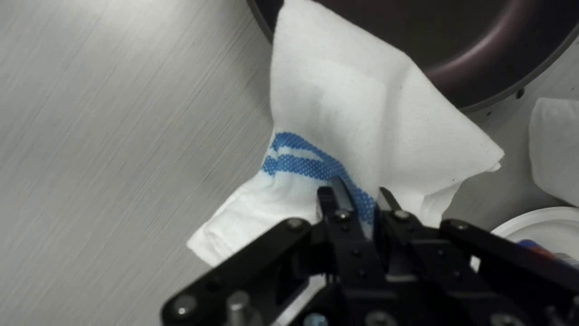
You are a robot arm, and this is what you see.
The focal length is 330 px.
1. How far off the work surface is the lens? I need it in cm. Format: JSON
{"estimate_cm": 33.0}
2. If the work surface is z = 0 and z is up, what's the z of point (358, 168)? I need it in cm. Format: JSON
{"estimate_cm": 18.5}
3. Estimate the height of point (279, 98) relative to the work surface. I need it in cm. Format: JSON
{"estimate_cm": 14.9}
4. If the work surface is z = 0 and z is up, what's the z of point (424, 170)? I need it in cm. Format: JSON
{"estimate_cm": 17.3}
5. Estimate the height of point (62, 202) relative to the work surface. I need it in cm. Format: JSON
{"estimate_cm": 0.0}
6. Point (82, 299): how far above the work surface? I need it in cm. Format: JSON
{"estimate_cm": 0.0}
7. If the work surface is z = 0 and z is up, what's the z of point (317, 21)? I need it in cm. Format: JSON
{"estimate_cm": 15.1}
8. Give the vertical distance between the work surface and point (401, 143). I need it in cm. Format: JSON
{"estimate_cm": 17.3}
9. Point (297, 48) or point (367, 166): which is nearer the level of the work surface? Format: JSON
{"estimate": "point (297, 48)"}
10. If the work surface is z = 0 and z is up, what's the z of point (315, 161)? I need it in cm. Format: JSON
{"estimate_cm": 16.0}
